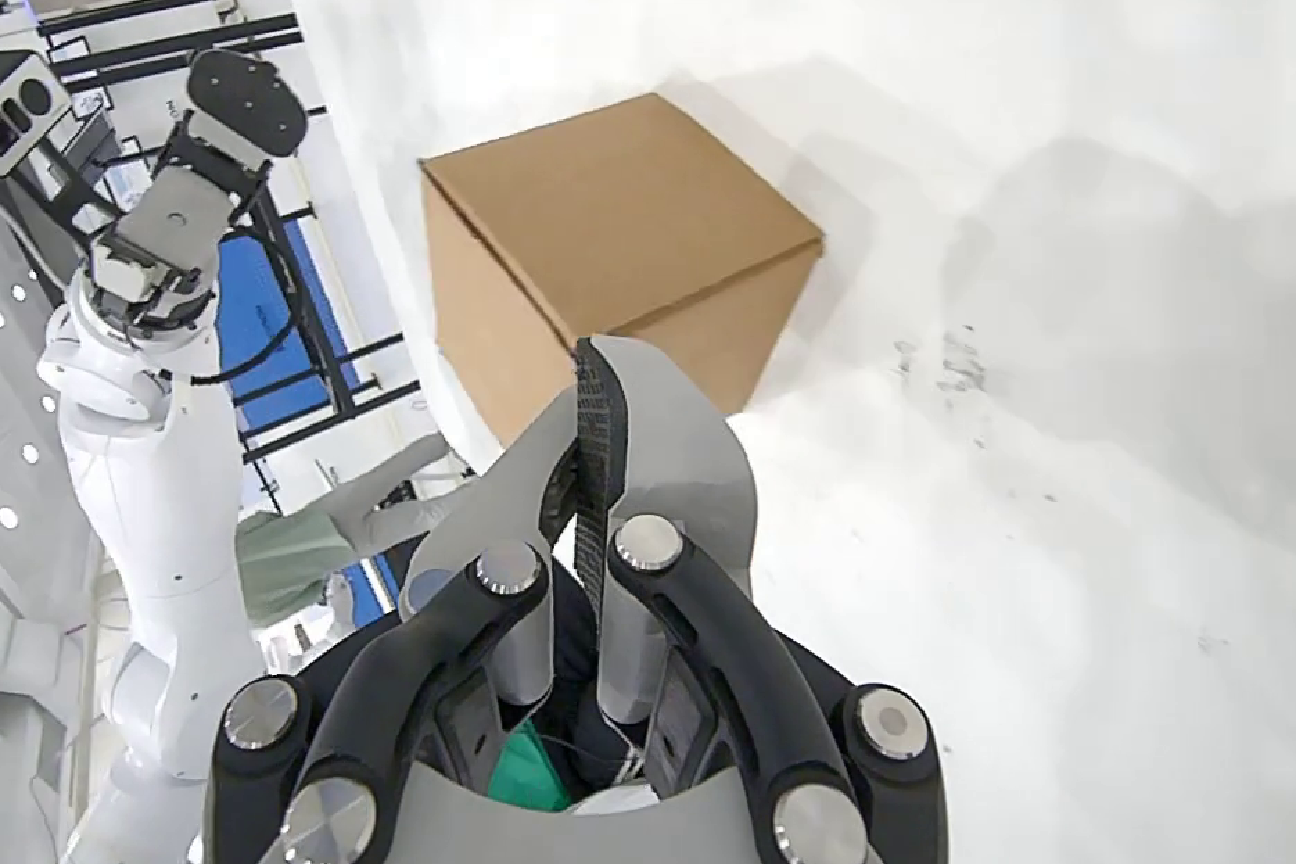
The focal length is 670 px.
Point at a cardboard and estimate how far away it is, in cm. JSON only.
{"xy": [616, 221], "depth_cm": 17.7}
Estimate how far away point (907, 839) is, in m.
0.06
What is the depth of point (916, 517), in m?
0.19
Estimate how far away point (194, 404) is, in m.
0.47
